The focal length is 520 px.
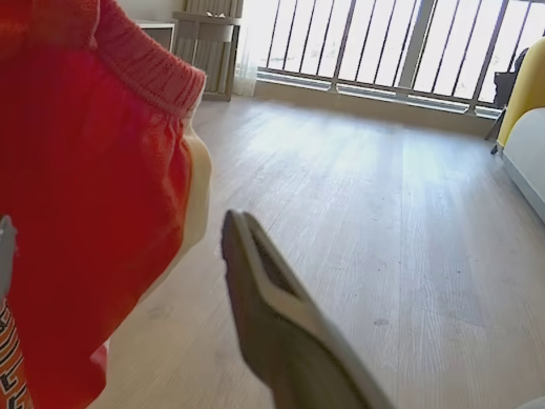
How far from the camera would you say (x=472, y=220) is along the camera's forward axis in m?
2.00

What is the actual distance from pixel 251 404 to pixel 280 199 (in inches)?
38.53

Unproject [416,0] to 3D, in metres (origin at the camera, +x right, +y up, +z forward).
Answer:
(0.845, 1.228, 3.378)

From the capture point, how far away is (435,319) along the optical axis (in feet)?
4.36

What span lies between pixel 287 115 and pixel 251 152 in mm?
911

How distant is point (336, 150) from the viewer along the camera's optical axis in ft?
8.39

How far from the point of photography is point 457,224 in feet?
6.35

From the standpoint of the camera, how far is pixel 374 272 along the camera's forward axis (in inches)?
58.51

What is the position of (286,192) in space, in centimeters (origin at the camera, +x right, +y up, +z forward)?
(4.2, 4.1, 191.4)

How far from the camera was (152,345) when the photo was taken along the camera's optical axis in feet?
3.26

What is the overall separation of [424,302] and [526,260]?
1.681 feet

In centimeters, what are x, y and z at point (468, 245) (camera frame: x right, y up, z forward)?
(55.1, -11.1, 178.0)

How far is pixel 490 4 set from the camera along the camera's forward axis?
3.31 metres

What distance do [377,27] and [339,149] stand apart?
1.26m

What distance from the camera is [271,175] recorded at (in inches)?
81.34

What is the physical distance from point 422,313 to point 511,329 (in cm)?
18.6

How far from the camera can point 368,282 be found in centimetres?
143.4
